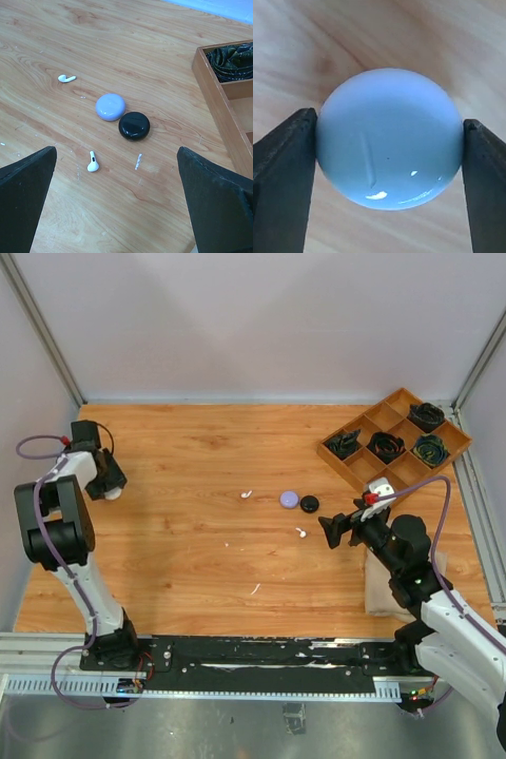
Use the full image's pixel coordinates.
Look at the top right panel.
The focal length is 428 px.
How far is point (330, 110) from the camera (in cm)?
13.0
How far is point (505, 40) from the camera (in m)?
0.16
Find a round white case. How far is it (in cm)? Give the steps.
Location: (388, 155)
Edges: (316, 139), (462, 139)
Span in the image = 462 - 316 = 146 px
True span ~ 4.5 cm
Distance from the camera = focal length * true span / span in the image = 428 * 4.5 / 146 = 13.2 cm
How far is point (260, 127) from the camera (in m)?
0.17
